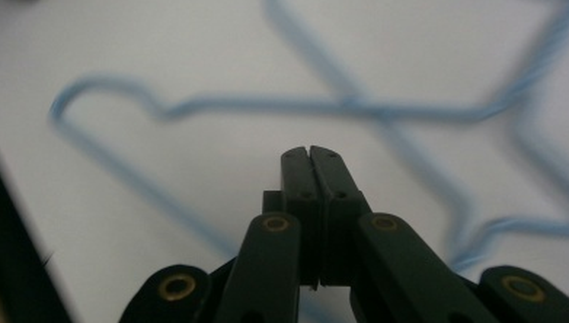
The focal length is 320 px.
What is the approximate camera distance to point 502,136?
0.127 m

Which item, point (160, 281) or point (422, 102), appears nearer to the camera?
point (160, 281)

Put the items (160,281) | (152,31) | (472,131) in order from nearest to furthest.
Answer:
(160,281) < (472,131) < (152,31)

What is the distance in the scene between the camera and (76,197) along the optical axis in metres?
0.164

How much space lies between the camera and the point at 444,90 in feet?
0.444

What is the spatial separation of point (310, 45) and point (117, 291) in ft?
0.491

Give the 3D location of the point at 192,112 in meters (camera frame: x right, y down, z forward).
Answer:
(-0.046, -0.025, 0.159)

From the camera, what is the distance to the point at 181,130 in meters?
0.159

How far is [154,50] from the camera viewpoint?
17.2 cm

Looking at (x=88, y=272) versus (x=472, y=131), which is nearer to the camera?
(x=472, y=131)

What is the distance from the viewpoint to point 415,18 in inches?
5.68

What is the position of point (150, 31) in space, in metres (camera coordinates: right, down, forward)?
(-0.075, -0.073, 0.175)

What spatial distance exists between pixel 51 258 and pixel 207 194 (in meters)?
0.091

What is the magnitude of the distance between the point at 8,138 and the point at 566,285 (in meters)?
0.277

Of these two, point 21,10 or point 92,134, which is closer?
point 92,134

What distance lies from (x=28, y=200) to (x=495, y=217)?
22.7 centimetres

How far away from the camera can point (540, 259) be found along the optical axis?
0.380 ft

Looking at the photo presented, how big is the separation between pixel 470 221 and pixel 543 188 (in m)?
0.029

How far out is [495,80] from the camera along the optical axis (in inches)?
5.19

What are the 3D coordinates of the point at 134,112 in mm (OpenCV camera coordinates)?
(-80, -26, 167)

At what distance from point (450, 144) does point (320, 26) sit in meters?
0.081

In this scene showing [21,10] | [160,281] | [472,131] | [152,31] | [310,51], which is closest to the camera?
[160,281]

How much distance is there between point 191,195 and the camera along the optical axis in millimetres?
150
